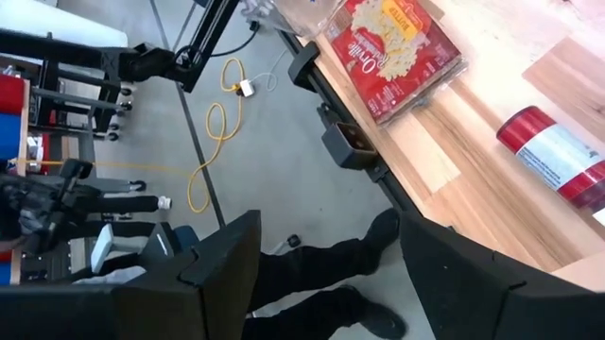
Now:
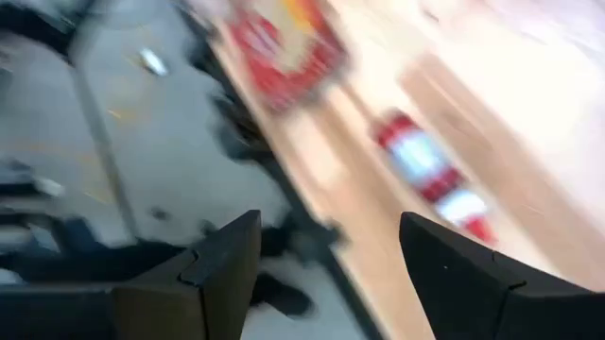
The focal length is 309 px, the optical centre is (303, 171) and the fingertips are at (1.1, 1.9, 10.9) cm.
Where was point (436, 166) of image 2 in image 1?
[578, 161]
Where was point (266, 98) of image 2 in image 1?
[370, 107]
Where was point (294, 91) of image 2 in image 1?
[401, 96]
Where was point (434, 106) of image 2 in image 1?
[570, 93]
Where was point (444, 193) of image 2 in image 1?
[596, 193]
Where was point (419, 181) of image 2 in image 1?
[558, 181]
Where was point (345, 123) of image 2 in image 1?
[461, 125]
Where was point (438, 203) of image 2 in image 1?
[588, 206]
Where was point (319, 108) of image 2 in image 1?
[430, 112]
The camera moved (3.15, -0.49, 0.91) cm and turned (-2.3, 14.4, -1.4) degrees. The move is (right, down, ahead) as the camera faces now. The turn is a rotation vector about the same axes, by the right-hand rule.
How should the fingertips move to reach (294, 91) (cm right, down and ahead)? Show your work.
Same point in image 1: (401, 96)
Lens distortion: small
Without the rotation = (401, 96) rotated by (2.3, -14.4, 1.4) degrees = (323, 88)
Disparity in x = 323 - 294 = 29 px
Pixels from centre = 323 - 303 = 20 px
Depth = (focal length · move right - pixels from centre · move ahead) / disparity = (309 · 3.15 - 20 · 0.91) / 29 = (973.35 - 18.2) / 29 = 955.15 / 29 = 32.9 cm
Right of the camera = (x - centre x) · depth / focal length = (294 - 303) · 32.9 / 309 = -1.0 cm
Down from the camera = (y - centre y) · depth / focal length = (91 - 171) · 32.9 / 309 = -8.5 cm
Offset = (right, down, depth) - fingertips = (-1.0, -8.5, 32.9) - (1.1, 1.9, 10.9) = (-2.1, -10.4, 22.0) cm
Between the fingers? no
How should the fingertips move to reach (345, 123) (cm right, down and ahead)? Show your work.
Same point in image 1: (461, 125)
Lens distortion: small
Without the rotation = (461, 125) rotated by (2.3, -14.4, 1.4) degrees = (374, 119)
Disparity in x = 374 - 345 = 29 px
Pixels from centre = 374 - 303 = 71 px
Depth = (focal length · move right - pixels from centre · move ahead) / disparity = (309 · 3.15 - 71 · 0.91) / 29 = (973.35 - 64.61) / 29 = 908.74 / 29 = 31.3 cm
Right of the camera = (x - centre x) · depth / focal length = (345 - 303) · 31.3 / 309 = 4.3 cm
Down from the camera = (y - centre y) · depth / focal length = (123 - 171) · 31.3 / 309 = -4.9 cm
Offset = (right, down, depth) - fingertips = (4.3, -4.9, 31.3) - (1.1, 1.9, 10.9) = (3.2, -6.8, 20.4) cm
Between the fingers? no
